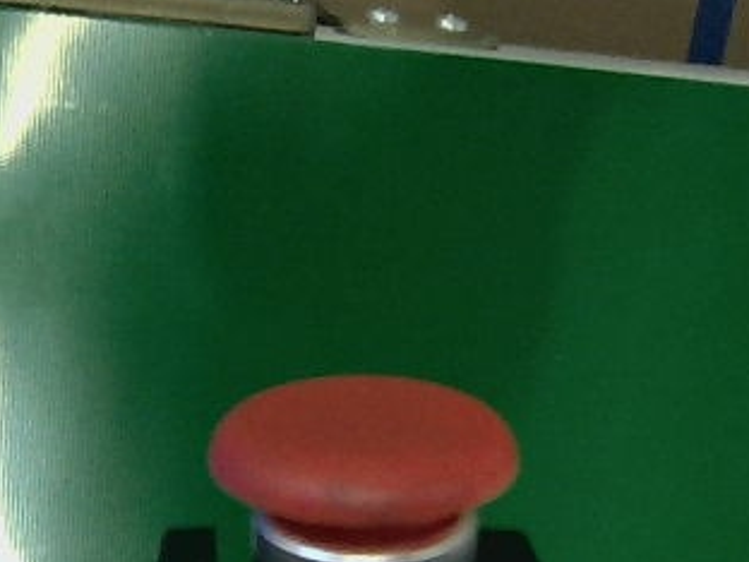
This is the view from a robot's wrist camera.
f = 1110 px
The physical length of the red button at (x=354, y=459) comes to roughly 4 cm.
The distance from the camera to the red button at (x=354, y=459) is 13 cm.
